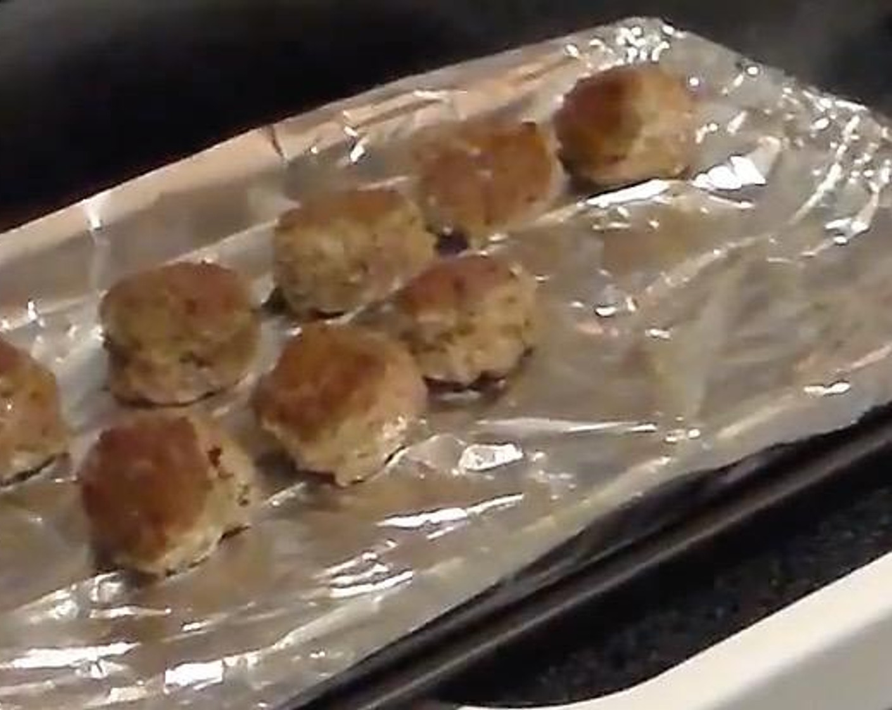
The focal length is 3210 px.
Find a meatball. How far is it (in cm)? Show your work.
Position in the image: (165, 491)
Endpoints: (87, 513), (253, 466)
Span in the image = sqrt((253 - 87)^2 + (513 - 466)^2) = 173 px
Real span: about 4.0 cm
Depth = focal length * real span / span in the image = 3210 * 4.0 / 173 = 74.2 cm
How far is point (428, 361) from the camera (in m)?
0.803
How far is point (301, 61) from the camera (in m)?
0.909
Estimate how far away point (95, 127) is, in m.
0.871
